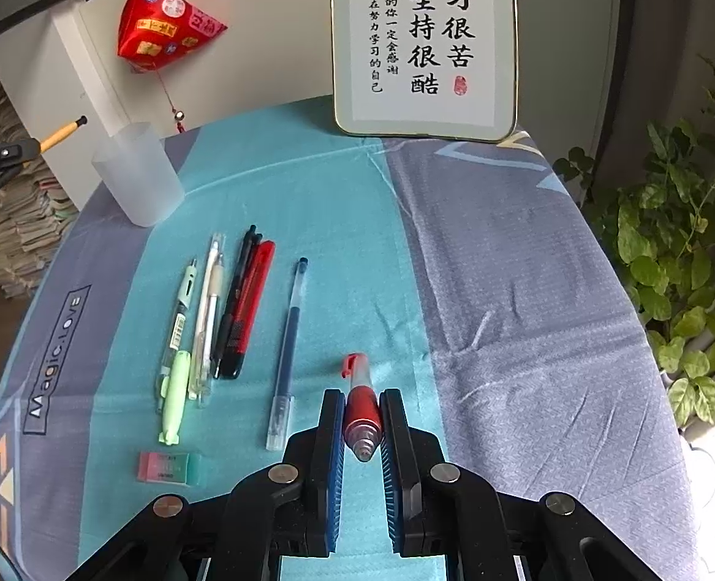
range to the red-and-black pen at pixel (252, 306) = 0.260 metres
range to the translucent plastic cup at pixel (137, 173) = 0.313 metres
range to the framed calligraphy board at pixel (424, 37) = 0.315 metres
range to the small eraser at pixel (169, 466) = 0.191 metres
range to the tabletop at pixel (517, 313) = 0.227 metres
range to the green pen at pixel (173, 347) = 0.246 metres
